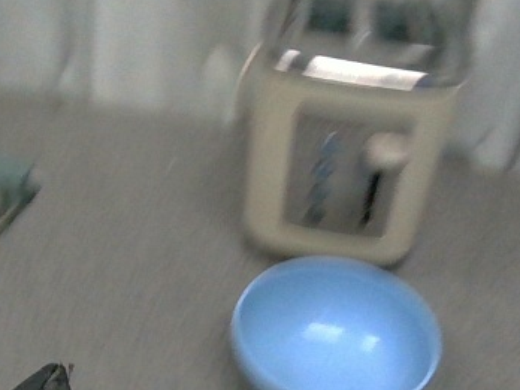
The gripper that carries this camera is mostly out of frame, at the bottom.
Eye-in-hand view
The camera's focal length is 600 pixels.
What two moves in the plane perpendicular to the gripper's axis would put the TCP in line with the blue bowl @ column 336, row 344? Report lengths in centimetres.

right: 5.2 cm / down: 20.2 cm

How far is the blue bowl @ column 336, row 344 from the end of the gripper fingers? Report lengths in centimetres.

about 35.5 cm

